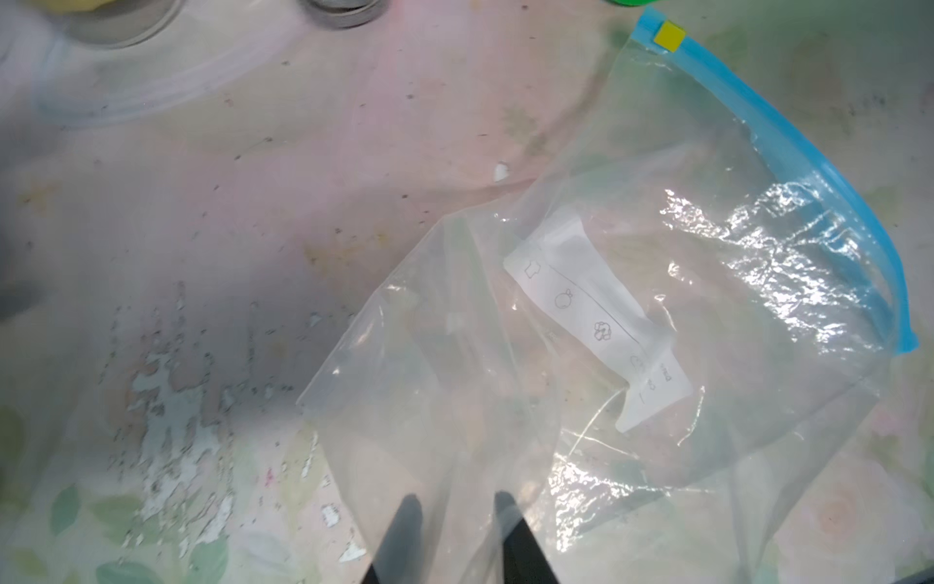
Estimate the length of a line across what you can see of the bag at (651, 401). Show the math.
True span: about 25.5 cm
Endpoints: (449, 215), (780, 521)
Span in pixels = sqrt((780 - 449)^2 + (521 - 215)^2) = 451 px
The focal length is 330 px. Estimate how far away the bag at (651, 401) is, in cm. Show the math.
Depth = focal length * true span / span in pixels = 330 * 25.5 / 451 = 18.7 cm
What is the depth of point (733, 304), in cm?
18.4
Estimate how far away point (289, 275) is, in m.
0.198
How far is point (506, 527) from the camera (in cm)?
7.7
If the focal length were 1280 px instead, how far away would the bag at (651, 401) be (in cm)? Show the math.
Depth = focal length * true span / span in pixels = 1280 * 25.5 / 451 = 72.4 cm
